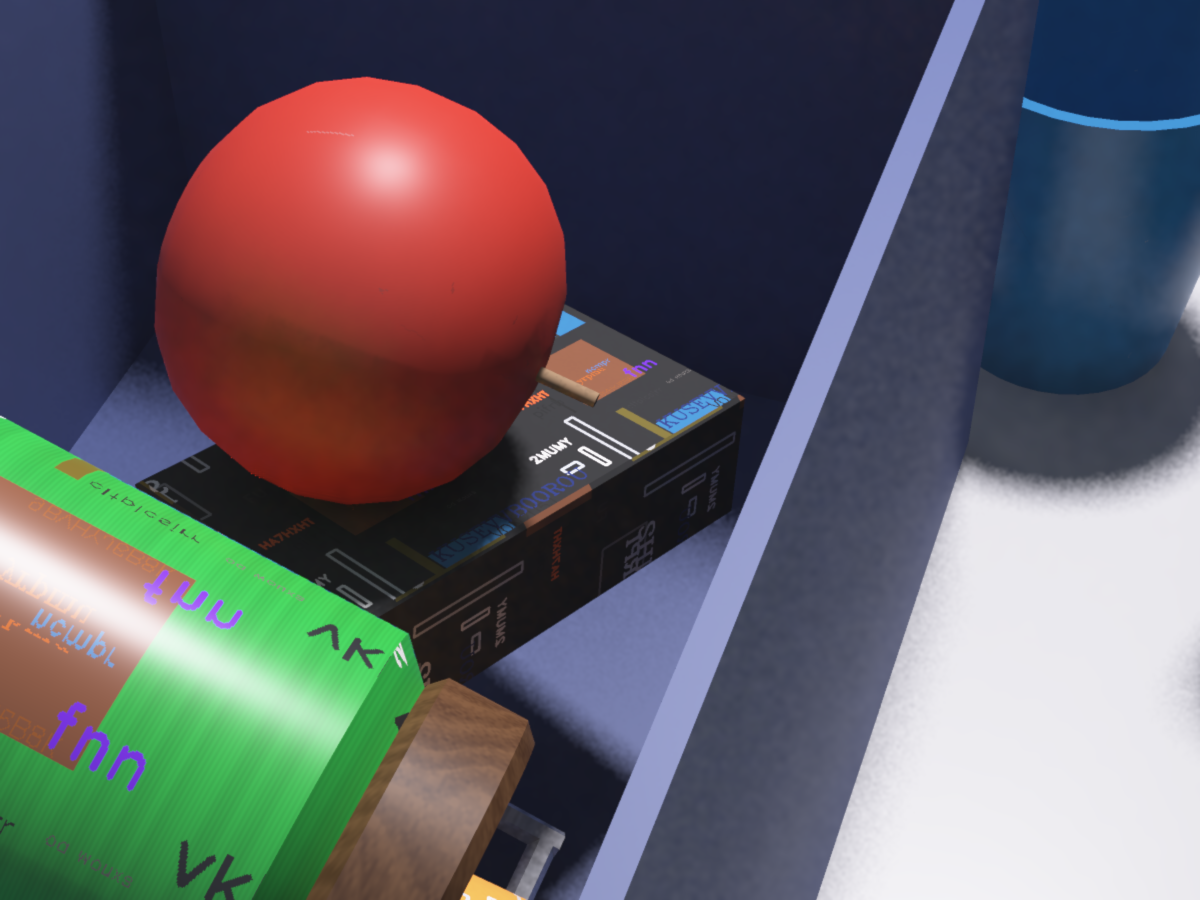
[request] How far does the camera sit from the spot at (595, 609)? Roughly is fine. Write numbers in words.
[reply] Forty-eight centimetres
[request] Which of the spot at (405, 593) and the spot at (535, 813) is at the greater distance from the camera?
[reply] The spot at (535, 813)
[request] Find the real distance, not the image one, between the spot at (523, 555) and the spot at (535, 813). Roughly is fine. Write numbers in words.
[reply] Nine centimetres
[request] Is the spot at (899, 791) nearer to the point the photo was taken from than the spot at (523, 555)?
[reply] No
[request] At what distance from the camera does the spot at (773, 522) appear? Roughly is fine. Write numbers in words.
[reply] Twenty-seven centimetres
[request] Work out how far the spot at (899, 791) is from the spot at (898, 448). Roughly is fine. Write numbers in words.
[reply] Ten centimetres
